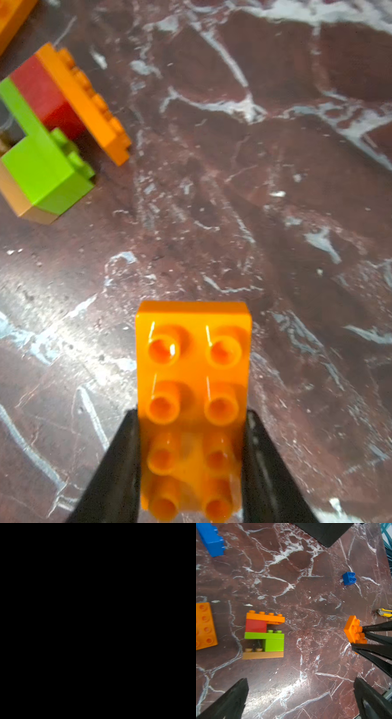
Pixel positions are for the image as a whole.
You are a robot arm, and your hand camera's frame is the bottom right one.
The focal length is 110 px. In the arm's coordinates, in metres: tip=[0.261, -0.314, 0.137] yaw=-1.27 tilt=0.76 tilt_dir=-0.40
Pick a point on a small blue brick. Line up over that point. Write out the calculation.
Small blue brick: pixel (349, 577)
Where the gripper would land: (269, 658)
Error right in the image ≈ 0.227 m
Error up in the image ≈ 0.183 m
Image right, in the arm's axes = (cos(yaw), sin(yaw)) = (cos(-1.27), sin(-1.27)) = (0.296, -0.955)
Image up, in the arm's axes = (-sin(yaw), cos(yaw)) = (0.955, 0.296)
Move = error right × image right + error up × image up = 0.227 × (0.296, -0.955) + 0.183 × (0.955, 0.296) = (0.242, -0.163) m
New position = tip + move = (0.261, -0.314) + (0.242, -0.163) = (0.503, -0.477) m
Distance to move = √(0.242² + (-0.163)²) = 0.292 m
Lined up before moving (within 0.02 m)? 0.292 ≥ 0.02, so no
